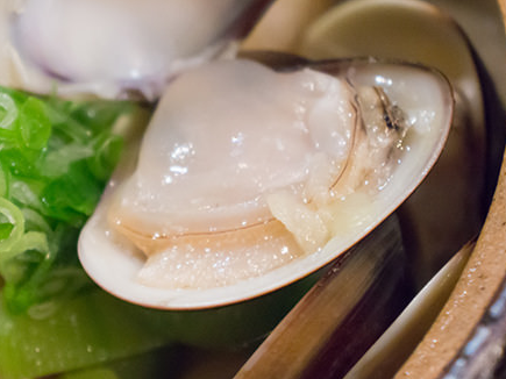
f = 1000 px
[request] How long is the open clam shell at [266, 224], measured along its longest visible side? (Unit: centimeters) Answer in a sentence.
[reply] My estimate is 4.0 centimeters.
